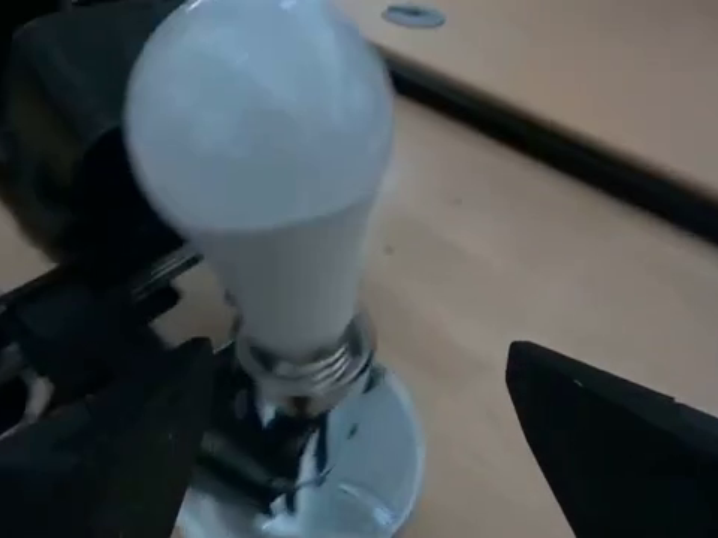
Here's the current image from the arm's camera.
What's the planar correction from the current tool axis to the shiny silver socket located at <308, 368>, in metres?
Left: 0.013 m / down: 0.021 m.
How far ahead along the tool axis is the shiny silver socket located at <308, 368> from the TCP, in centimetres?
~2.8 cm.
